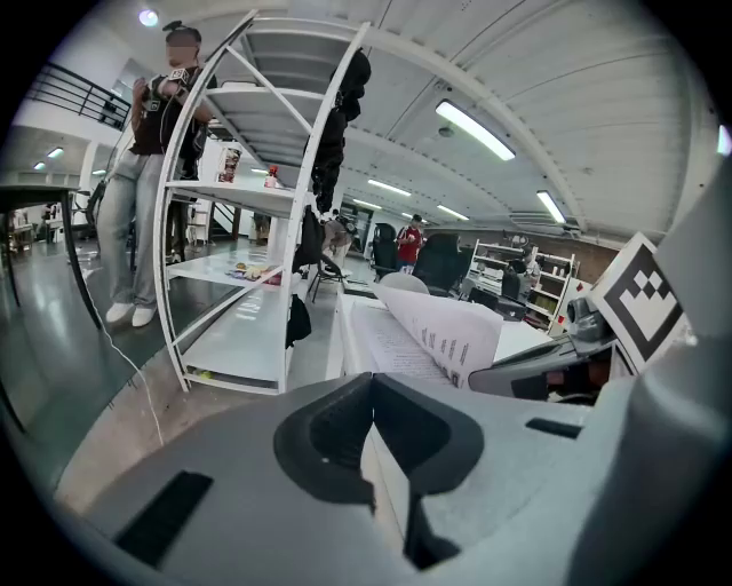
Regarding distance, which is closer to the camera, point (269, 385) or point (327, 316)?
point (269, 385)

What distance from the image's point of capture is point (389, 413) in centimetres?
8.3

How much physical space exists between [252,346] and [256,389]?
31.7 cm

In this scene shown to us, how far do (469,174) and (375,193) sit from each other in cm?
240.1

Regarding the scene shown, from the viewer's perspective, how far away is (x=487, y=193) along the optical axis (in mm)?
3241

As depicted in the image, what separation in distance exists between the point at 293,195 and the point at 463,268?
115.0 cm

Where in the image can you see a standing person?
[149, 172]

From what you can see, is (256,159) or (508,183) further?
(508,183)

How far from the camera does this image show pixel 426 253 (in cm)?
141.5

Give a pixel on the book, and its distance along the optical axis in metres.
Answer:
[422, 339], 0.219 metres

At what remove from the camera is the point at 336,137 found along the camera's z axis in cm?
48.9

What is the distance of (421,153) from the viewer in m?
2.70

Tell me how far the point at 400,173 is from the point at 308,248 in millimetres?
4156

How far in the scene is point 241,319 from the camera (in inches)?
44.90

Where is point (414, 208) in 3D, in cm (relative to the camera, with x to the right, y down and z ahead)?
(129.9, -228.1, 454.9)

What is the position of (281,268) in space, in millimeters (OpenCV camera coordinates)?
(-310, -74, 575)

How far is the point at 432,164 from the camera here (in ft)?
9.31

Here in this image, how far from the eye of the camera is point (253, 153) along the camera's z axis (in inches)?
36.85

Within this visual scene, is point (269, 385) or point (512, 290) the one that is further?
point (512, 290)
